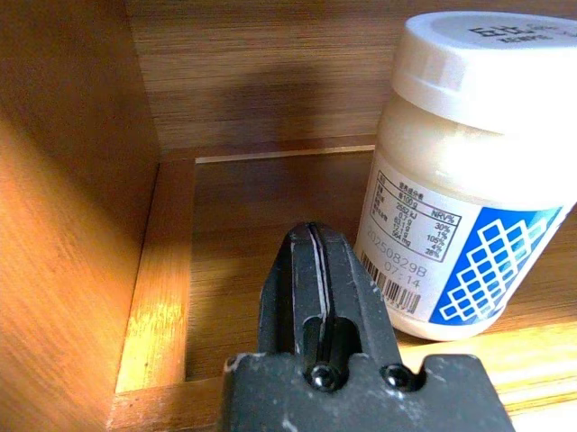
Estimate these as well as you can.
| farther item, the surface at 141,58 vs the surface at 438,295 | surface at 141,58 |
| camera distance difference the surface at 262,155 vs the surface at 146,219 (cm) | 6.4 |
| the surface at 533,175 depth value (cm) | 8.9 |
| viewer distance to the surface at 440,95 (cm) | 8.9 |
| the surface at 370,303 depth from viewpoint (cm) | 7.2 |
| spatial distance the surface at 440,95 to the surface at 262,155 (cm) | 19.0 |
